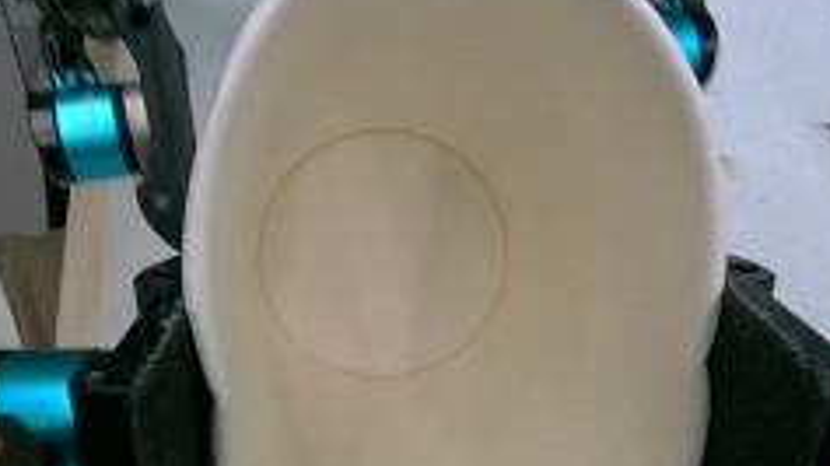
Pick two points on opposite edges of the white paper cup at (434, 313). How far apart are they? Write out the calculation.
Physical size ≈ 6.3 cm
Opposite edges: (194, 313), (712, 313)
Size in pixels = 712 - 194 = 518 px
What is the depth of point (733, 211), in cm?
25.2
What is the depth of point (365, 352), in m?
0.14
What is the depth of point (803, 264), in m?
0.24
